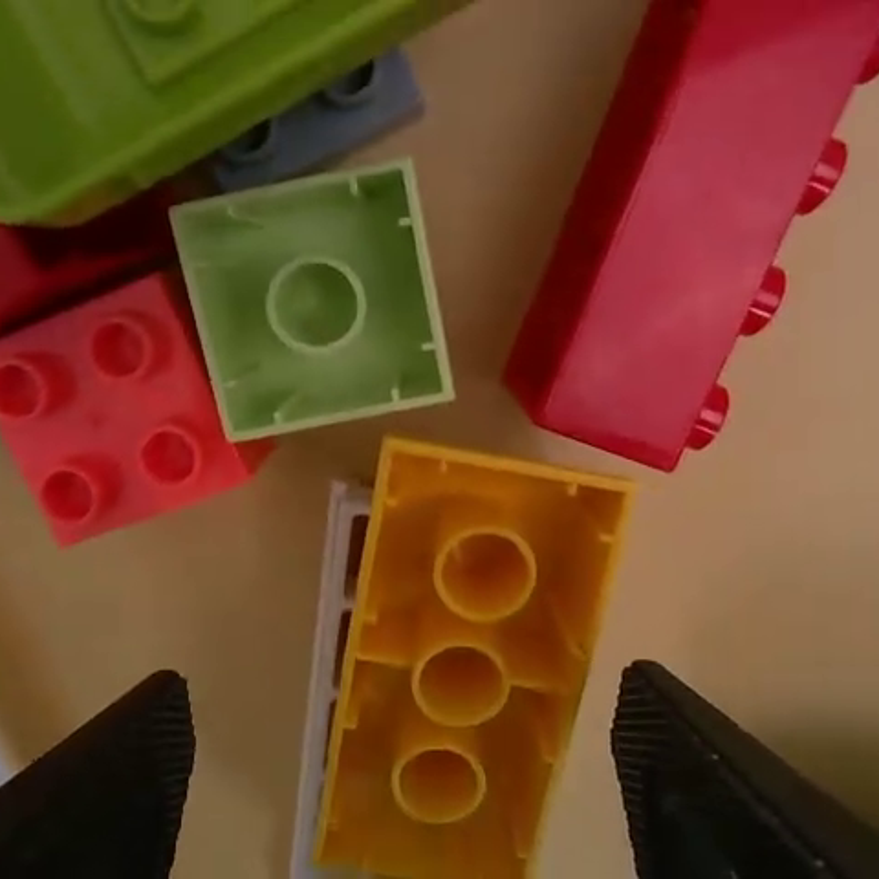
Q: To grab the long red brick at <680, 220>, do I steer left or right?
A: right
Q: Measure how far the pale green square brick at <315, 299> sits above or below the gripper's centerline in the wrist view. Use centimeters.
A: up by 4.7 cm
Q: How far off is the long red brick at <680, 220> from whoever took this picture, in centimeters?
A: about 8.5 cm
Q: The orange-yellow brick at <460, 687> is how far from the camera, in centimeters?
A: about 10.1 cm
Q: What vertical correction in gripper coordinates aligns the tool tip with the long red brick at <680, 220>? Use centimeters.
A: up by 6.0 cm
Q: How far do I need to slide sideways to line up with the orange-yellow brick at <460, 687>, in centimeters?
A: right by 0.8 cm
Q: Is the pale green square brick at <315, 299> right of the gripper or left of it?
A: left
